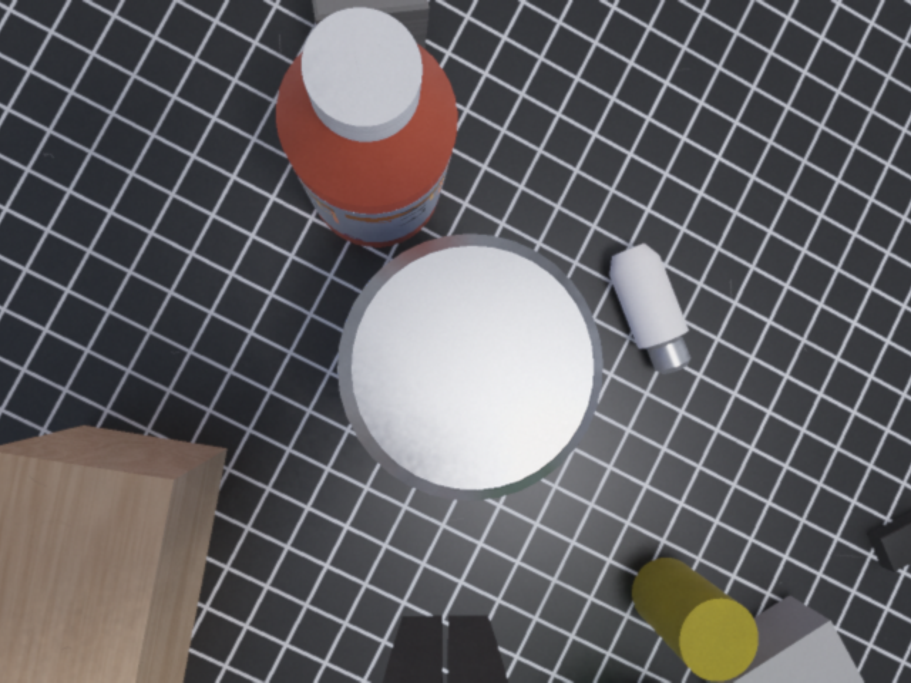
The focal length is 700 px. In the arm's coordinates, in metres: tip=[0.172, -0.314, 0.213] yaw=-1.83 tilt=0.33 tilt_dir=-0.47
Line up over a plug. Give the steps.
Plug: pixel (651, 308)
Going straight down, the gripper lands at: (412, 452)
Offset right in the image: about 0.097 m
Offset up in the image: about 0.060 m
Image right, in the arm's axes = (cos(yaw), sin(yaw)) = (cos(-1.83), sin(-1.83)) = (-0.256, -0.967)
Image up, in the arm's axes = (-sin(yaw), cos(yaw)) = (0.967, -0.256)
Move = offset right * image right + offset up * image up = 0.097 * (-0.256, -0.967) + 0.060 * (0.967, -0.256) = (0.033, -0.109) m
Goal = tip + move = (0.172, -0.314) + (0.033, -0.109) = (0.205, -0.423) m
Length of the move = sqrt(0.033^2 + (-0.109)^2) = 0.114 m
Lined up to begin with (within 0.02 m)? 0.114 >= 0.02, so no
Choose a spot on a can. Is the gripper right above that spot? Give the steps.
Can: pixel (470, 367)
Going straight down, the gripper lands at: (412, 452)
Offset right in the image: about 0.013 m
Offset up in the image: about 0.039 m
Image right, in the arm's axes = (cos(yaw), sin(yaw)) = (cos(-1.83), sin(-1.83)) = (-0.256, -0.967)
Image up, in the arm's axes = (-sin(yaw), cos(yaw)) = (0.967, -0.256)
Move = offset right * image right + offset up * image up = 0.013 * (-0.256, -0.967) + 0.039 * (0.967, -0.256) = (0.034, -0.023) m
Goal = tip + move = (0.172, -0.314) + (0.034, -0.023) = (0.206, -0.337) m
Length of the move = sqrt(0.034^2 + (-0.023)^2) = 0.041 m
Lined up (within 0.02 m)? 0.041 >= 0.02, so no
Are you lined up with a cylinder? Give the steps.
Cylinder: pixel (695, 619)
Going straight down, the gripper lands at: (412, 452)
Offset right in the image: about 0.102 m
Offset up in the image: about -0.056 m
Image right, in the arm's axes = (cos(yaw), sin(yaw)) = (cos(-1.83), sin(-1.83)) = (-0.256, -0.967)
Image up, in the arm's axes = (-sin(yaw), cos(yaw)) = (0.967, -0.256)
Move = offset right * image right + offset up * image up = 0.102 * (-0.256, -0.967) + (-0.056) * (0.967, -0.256) = (-0.080, -0.084) m
Goal = tip + move = (0.172, -0.314) + (-0.080, -0.084) = (0.092, -0.398) m
Length of the move = sqrt((-0.080)^2 + (-0.084)^2) = 0.116 m
Lined up (within 0.02 m)? 0.116 >= 0.02, so no
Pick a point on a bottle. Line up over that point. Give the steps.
Bottle: pixel (367, 127)
Going straight down, the gripper lands at: (412, 452)
Offset right in the image: about -0.014 m
Offset up in the image: about 0.100 m
Image right, in the arm's axes = (cos(yaw), sin(yaw)) = (cos(-1.83), sin(-1.83)) = (-0.256, -0.967)
Image up, in the arm's axes = (-sin(yaw), cos(yaw)) = (0.967, -0.256)
Move = offset right * image right + offset up * image up = -0.014 * (-0.256, -0.967) + 0.100 * (0.967, -0.256) = (0.100, -0.012) m
Goal = tip + move = (0.172, -0.314) + (0.100, -0.012) = (0.272, -0.326) m
Length of the move = sqrt(0.100^2 + (-0.012)^2) = 0.101 m
Lined up to begin with (within 0.02 m)? 0.101 >= 0.02, so no
